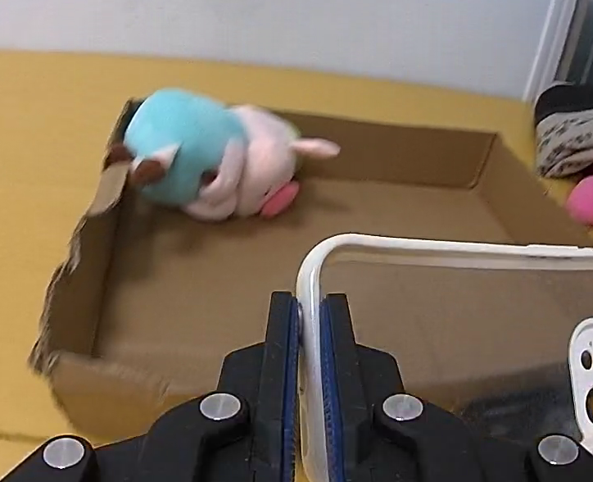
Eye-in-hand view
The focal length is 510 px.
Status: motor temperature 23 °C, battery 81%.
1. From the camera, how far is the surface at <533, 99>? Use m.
1.112 metres.
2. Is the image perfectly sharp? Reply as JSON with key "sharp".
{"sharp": false}
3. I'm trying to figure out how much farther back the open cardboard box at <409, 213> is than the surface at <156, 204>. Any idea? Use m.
0.077 metres.
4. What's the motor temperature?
The motor temperature is 23 °C.
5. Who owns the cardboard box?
I can't tell who owns the box from the photo.
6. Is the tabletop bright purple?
No, it's yellow.
